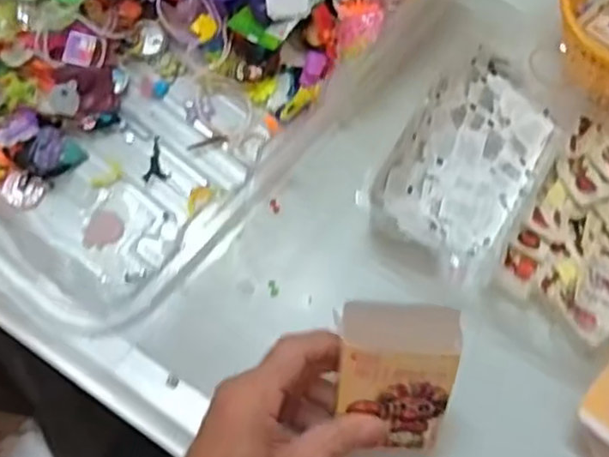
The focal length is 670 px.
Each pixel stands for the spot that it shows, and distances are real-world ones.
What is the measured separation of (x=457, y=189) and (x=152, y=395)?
0.884ft

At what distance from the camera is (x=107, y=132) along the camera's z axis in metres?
0.534

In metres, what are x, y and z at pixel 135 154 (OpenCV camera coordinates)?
(-0.133, -0.058, 0.530)

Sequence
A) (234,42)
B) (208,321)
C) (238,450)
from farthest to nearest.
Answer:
(234,42) > (208,321) > (238,450)

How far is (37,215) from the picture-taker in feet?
1.653

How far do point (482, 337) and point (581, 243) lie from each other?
3.94 inches

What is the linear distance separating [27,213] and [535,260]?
14.92 inches

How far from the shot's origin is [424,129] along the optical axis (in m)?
0.499

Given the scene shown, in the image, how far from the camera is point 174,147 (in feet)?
1.748

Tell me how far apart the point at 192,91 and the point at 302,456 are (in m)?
0.317

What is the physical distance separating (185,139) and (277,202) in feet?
0.303

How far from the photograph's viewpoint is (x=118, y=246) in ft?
1.650

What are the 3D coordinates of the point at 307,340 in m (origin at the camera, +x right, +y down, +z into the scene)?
(0.002, 0.068, 0.404)

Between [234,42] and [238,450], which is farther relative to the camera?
[234,42]

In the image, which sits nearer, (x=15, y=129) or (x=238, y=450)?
(x=238, y=450)

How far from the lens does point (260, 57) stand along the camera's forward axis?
54.0 cm

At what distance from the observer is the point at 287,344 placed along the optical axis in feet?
1.313

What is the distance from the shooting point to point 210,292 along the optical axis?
490 mm

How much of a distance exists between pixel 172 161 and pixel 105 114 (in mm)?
64

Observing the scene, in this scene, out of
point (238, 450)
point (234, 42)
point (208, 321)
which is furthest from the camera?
point (234, 42)

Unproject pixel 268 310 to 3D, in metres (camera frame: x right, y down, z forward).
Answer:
(-0.026, 0.060, 0.492)

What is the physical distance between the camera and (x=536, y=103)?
54.9 cm
